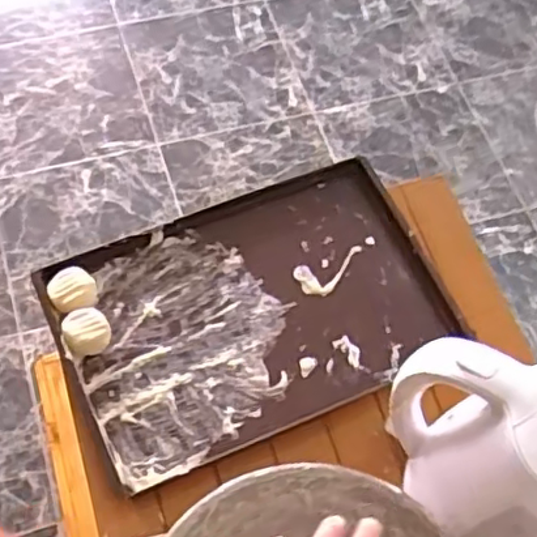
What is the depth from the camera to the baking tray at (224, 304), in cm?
71.6
